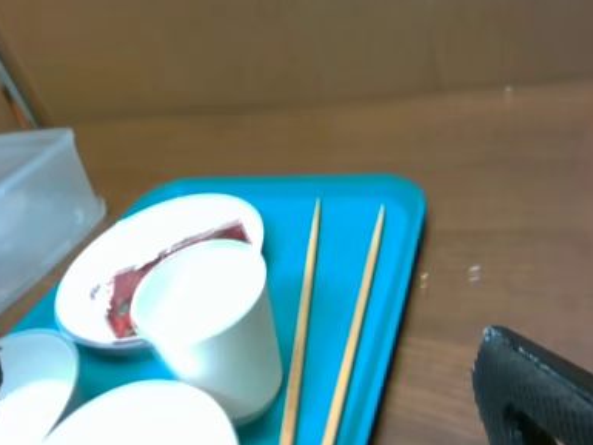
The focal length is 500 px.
Is the statement 'the chopsticks at pixel x=305, y=296 is to the left of the gripper, as the camera sees it' false or true?
(A) false
(B) true
(A)
To avoid crossing, the arm entering from the image's left edge should take which object, the chopsticks at pixel x=305, y=296 or the cup at pixel x=207, y=317?
(A) the chopsticks
(B) the cup
(B)
With sorted(objs, key=lambda o: -o.x), would the cup at pixel x=207, y=317 appear after or before a detection at the image's centre column?
(A) before
(B) after
(B)
